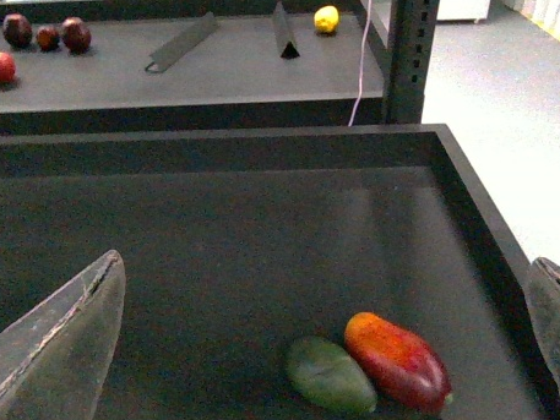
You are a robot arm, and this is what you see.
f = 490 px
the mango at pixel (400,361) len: 5 inches.
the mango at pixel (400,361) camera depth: 19 inches.
